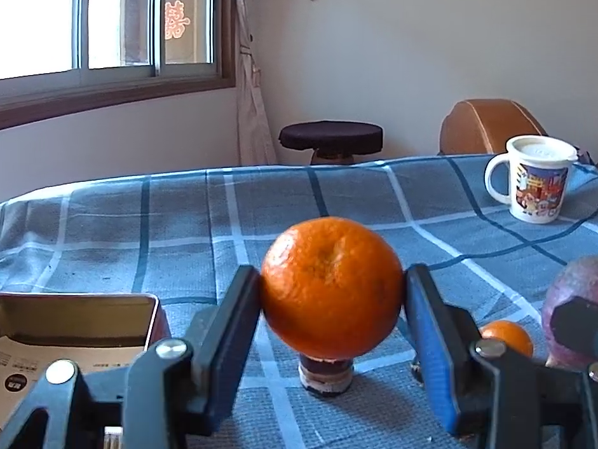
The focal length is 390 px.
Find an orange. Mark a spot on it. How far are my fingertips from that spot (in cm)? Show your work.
Where the fingertips would meet: pixel (330, 277), depth ≈ 13.1 cm
Orange: pixel (333, 278), depth ≈ 10.7 cm
Forward = object depth − fingertip depth = 10.7 − 13.1 = -2.4 cm
Right of the fingertips ≈ 0.1 cm
Down from the fingertips ≈ -0.6 cm
Distance = √(forward² + right² + down²) = √((-2.4)² + 0.1² + (-0.6)²) = 2.5 cm
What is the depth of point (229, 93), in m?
2.365
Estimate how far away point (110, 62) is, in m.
1.473
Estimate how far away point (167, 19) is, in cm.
185.0
